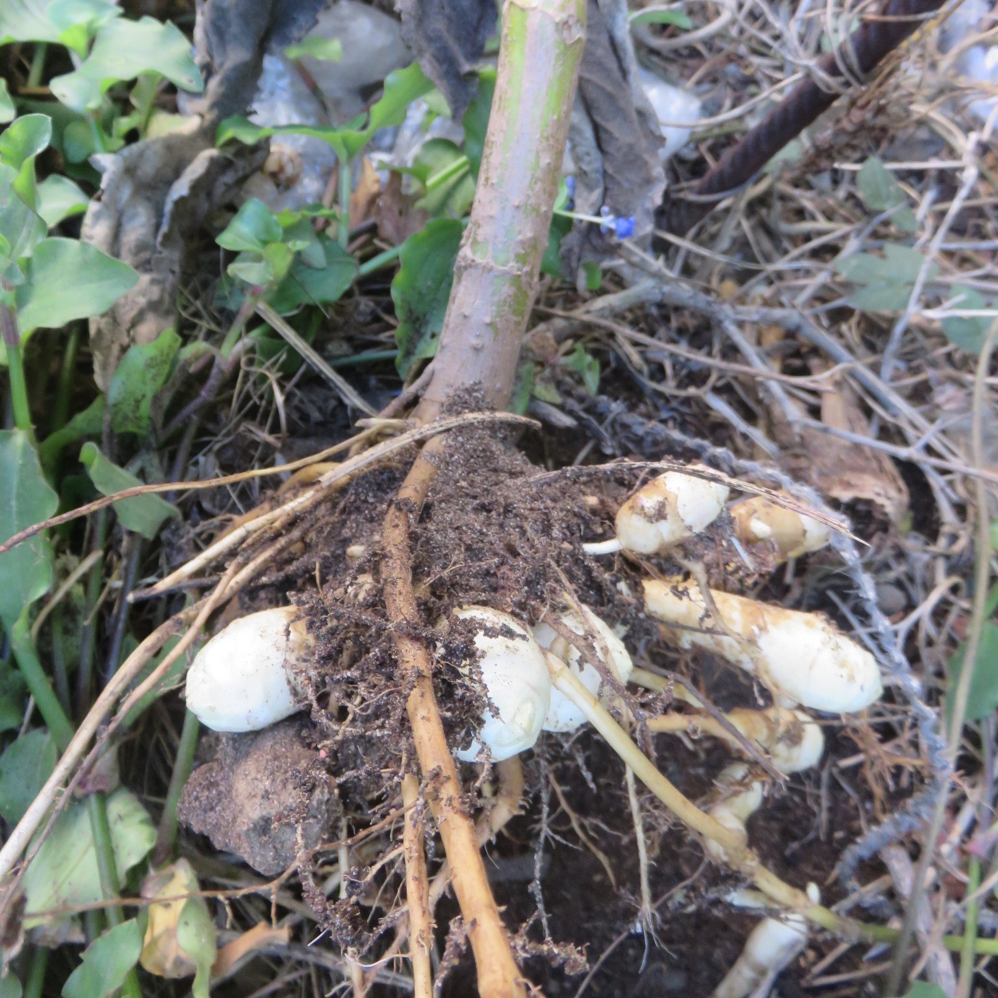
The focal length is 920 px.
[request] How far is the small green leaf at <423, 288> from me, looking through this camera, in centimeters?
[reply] 33.7 cm
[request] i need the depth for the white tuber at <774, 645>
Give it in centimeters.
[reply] 27.7 cm
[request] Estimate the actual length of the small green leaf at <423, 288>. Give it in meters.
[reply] 0.059 m
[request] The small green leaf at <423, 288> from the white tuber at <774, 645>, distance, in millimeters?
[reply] 175 mm
